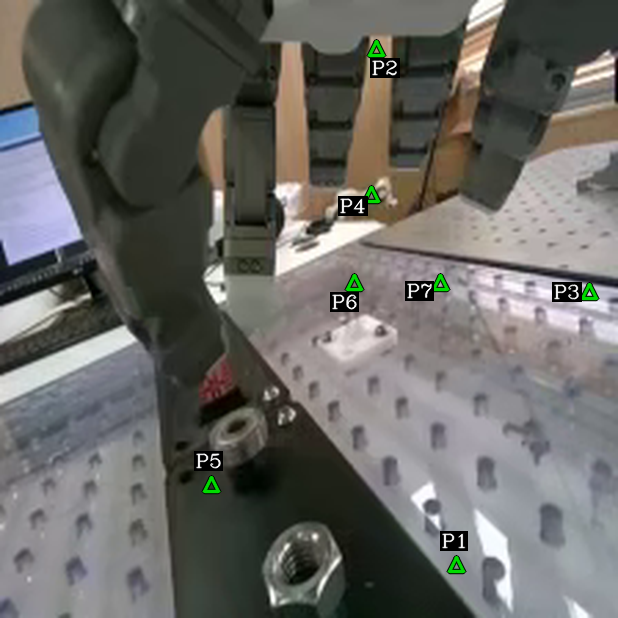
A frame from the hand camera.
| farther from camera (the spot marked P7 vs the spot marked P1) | The spot marked P7 |
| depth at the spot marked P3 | 21.5 centimeters |
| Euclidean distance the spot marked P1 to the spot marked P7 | 19.9 centimeters |
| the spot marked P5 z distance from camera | 15.9 centimeters |
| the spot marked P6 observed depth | 34.7 centimeters |
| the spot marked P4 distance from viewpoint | 278.5 centimeters |
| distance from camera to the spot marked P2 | 290.6 centimeters |
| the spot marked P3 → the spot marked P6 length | 17.9 centimeters |
